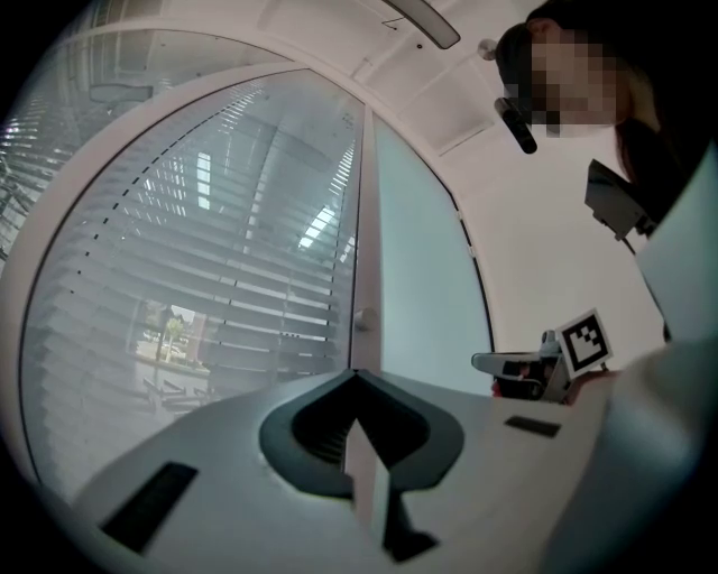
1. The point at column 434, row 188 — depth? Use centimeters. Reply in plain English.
It's 94.6 cm away.
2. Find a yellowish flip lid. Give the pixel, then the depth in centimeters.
There isn't a yellowish flip lid in this view.
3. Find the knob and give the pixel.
column 361, row 322
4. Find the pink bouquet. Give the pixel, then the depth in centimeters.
I'd need a view that shows the pink bouquet, and this one doesn't.
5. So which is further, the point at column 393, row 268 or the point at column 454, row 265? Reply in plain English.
The point at column 454, row 265 lies farther out.
